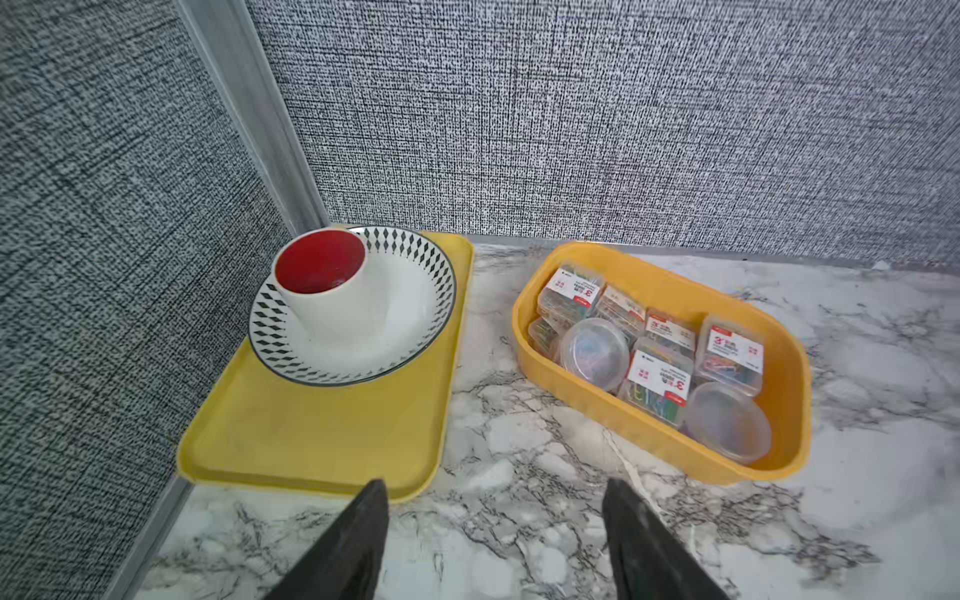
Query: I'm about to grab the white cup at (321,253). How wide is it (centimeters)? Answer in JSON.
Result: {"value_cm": 7}
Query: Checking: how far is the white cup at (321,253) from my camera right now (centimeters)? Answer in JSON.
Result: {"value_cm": 31}
